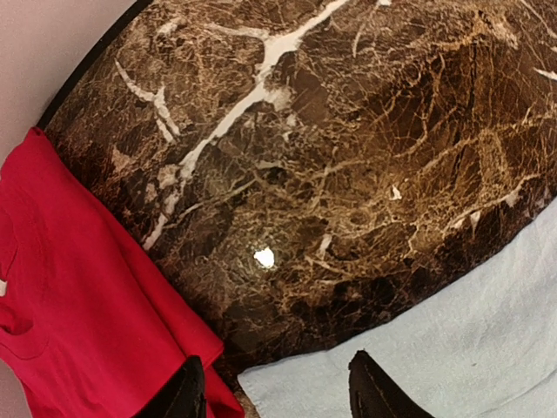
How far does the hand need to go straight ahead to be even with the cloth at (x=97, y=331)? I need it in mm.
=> Approximately 32 mm.
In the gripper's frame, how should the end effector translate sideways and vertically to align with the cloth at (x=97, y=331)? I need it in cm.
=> Left: 9.6 cm, then down: 2.7 cm.
